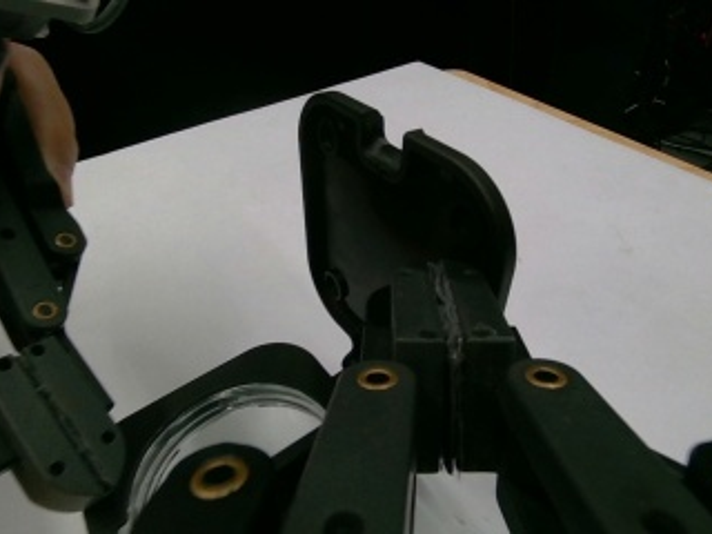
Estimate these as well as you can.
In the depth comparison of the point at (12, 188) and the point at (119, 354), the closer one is the point at (12, 188).
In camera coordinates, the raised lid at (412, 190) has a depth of 11.5 cm.
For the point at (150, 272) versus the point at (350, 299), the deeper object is the point at (150, 272).
